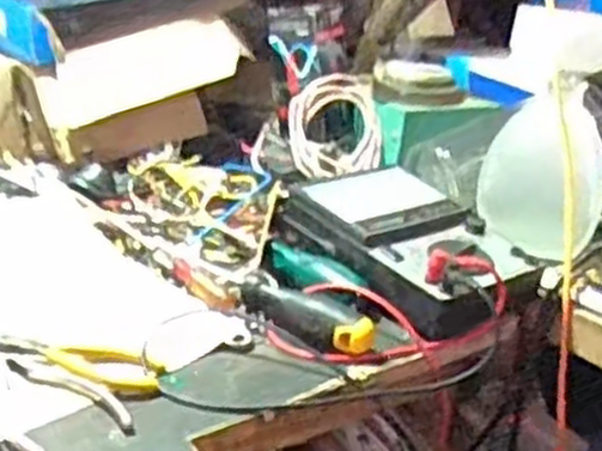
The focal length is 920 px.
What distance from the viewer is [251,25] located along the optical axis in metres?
0.88

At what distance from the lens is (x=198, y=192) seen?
0.73 m

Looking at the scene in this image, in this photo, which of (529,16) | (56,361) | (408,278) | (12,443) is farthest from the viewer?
(529,16)

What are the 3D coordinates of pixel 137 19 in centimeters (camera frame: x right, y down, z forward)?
(-14.3, -17.8, 83.0)

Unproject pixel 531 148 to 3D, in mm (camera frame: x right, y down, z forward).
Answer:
(164, -54, 662)

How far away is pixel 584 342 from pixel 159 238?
30.9 centimetres

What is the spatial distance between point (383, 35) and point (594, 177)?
0.26 m

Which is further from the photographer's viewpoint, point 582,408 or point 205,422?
point 582,408

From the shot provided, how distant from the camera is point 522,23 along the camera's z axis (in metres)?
0.96

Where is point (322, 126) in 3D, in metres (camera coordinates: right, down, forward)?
(0.020, -0.089, 0.853)

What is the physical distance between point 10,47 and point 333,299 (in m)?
0.36

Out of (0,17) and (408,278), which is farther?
(0,17)

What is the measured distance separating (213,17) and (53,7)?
0.447 feet

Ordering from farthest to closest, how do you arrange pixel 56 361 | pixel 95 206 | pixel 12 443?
pixel 95 206, pixel 56 361, pixel 12 443

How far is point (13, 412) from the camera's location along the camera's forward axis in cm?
48.8

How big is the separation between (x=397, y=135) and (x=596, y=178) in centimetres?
18.7

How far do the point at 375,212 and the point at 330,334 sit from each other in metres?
0.16

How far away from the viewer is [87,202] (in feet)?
2.28

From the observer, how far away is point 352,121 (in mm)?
848

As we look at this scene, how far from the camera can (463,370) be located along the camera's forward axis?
0.58 metres

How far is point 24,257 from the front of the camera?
64.0 cm

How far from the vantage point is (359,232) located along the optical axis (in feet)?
2.07

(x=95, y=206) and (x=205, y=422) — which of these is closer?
(x=205, y=422)
